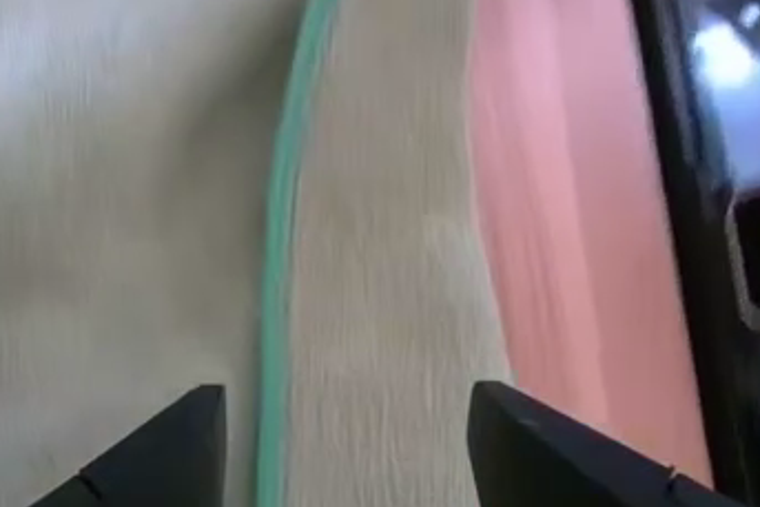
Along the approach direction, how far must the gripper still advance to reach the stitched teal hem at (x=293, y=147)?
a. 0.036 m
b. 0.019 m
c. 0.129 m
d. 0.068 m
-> d. 0.068 m
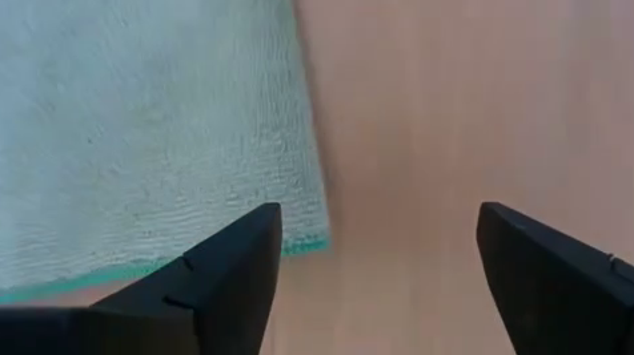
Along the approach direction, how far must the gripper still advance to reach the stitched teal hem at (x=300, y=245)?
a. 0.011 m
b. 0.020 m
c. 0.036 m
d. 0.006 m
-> c. 0.036 m
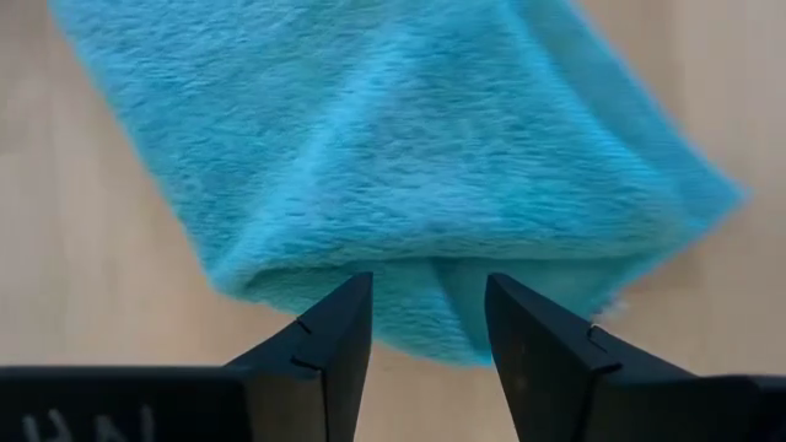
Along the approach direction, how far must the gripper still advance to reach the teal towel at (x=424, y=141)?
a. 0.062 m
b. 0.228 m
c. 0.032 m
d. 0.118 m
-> c. 0.032 m
